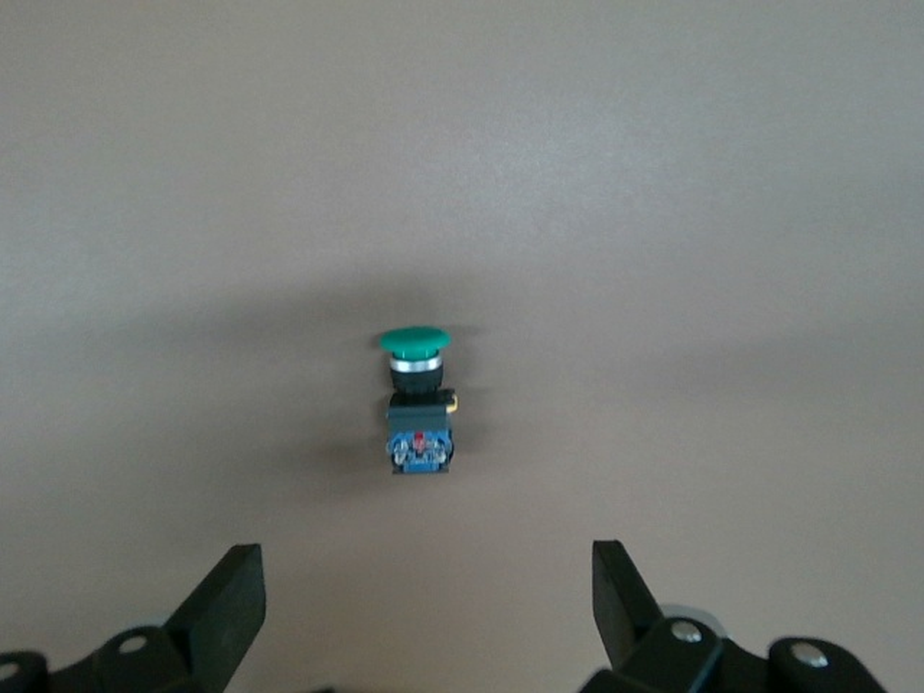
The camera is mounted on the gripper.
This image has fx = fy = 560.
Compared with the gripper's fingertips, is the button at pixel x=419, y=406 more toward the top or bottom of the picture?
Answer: top
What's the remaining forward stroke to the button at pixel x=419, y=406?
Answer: 14.9 cm
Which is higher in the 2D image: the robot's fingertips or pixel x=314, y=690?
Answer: the robot's fingertips
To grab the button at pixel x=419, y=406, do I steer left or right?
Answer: left
